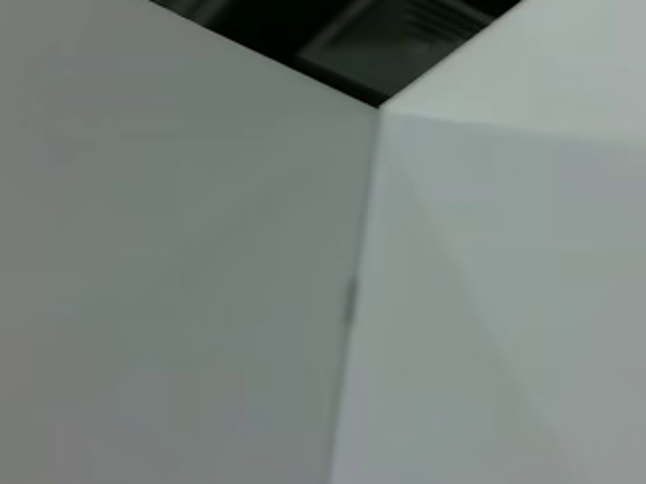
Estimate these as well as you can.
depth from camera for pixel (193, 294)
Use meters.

0.895 meters.

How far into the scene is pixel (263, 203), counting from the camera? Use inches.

37.2 inches.

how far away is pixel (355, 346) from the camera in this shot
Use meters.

0.930 meters.

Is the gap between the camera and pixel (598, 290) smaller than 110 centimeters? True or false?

True.

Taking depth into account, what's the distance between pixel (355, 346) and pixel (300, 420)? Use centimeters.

7.3 centimeters.

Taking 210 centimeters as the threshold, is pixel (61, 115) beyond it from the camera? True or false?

False.

